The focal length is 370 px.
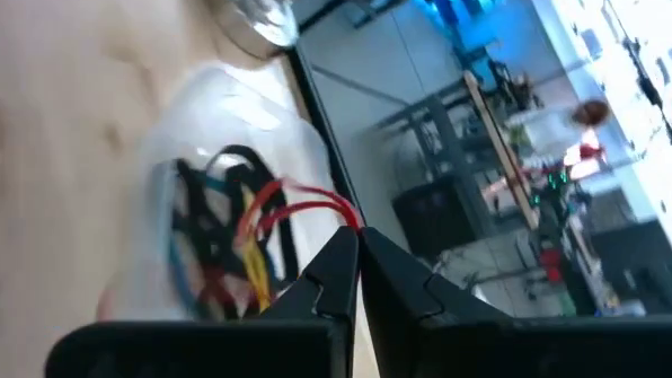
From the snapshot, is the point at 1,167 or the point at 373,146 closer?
the point at 1,167

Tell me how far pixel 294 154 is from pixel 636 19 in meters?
3.981

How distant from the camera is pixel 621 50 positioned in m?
3.120

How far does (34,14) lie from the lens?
0.802 ft

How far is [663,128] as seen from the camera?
2907 millimetres

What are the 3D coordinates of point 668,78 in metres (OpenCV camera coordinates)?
(2.662, -0.886, 2.941)

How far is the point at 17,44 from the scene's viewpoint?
22.9cm

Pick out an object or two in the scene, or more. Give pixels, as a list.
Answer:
- red rubber band (315, 203)

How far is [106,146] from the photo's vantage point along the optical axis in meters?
0.254

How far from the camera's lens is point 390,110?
3.581 meters

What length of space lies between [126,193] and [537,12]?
421.3cm

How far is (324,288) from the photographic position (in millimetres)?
68

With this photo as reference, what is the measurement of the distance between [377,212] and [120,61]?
2364 millimetres

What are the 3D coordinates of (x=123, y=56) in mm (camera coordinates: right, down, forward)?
(-173, -107, 292)

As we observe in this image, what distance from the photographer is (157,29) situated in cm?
33.3

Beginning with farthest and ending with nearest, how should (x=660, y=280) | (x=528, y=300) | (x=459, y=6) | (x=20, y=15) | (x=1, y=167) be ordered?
1. (x=459, y=6)
2. (x=528, y=300)
3. (x=660, y=280)
4. (x=20, y=15)
5. (x=1, y=167)

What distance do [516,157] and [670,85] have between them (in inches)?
50.46

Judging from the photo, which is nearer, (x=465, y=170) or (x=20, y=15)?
(x=20, y=15)
